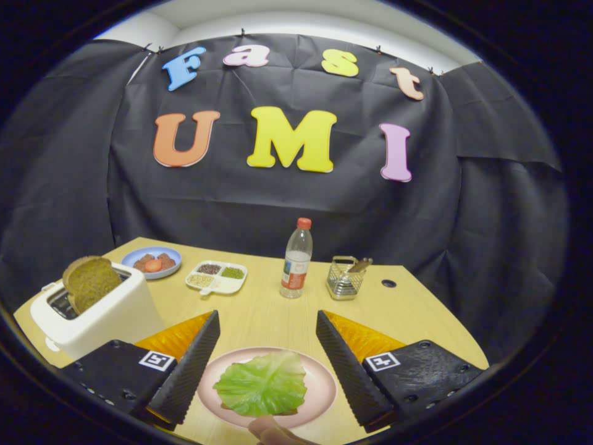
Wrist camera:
Is it more than 37 cm from the camera to point (350,245)?
=> Yep.
Point (374,122) is how far from the camera? In centimeters, please.
=> 74.0 cm.
Tell me the distance between point (350,245) and point (136,184). In centimeters, please.
=> 101.6 cm.
What's the range from the camera to point (263,154)? In centimeters, please.
=> 74.4 cm.
How far is point (263,154) located from point (394,160)? In centimeters, please.
=> 57.5 cm.
From the camera's point of view, is point (136,184) more than 100 cm away?
=> Nope.
In this picture, how far from the camera is point (394,160)? In centimeters, please.
=> 77.8 cm.
